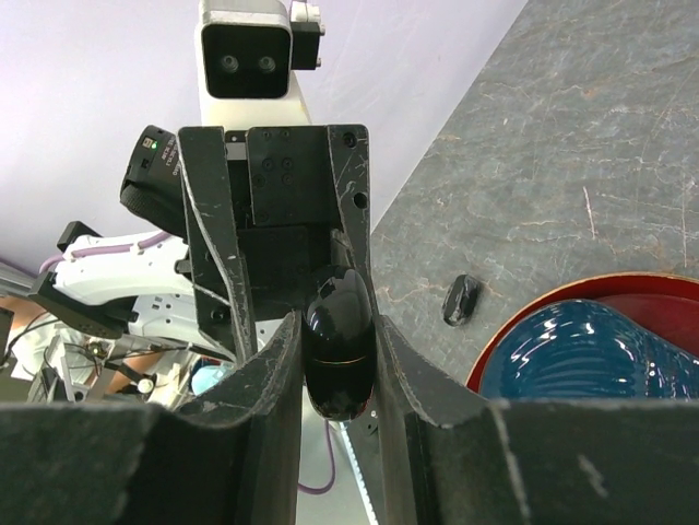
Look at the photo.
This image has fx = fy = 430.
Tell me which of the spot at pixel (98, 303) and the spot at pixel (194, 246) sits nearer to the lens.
spot at pixel (194, 246)

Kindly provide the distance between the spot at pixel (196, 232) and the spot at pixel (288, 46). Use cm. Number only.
9.9

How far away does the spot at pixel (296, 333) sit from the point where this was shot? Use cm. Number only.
12.2

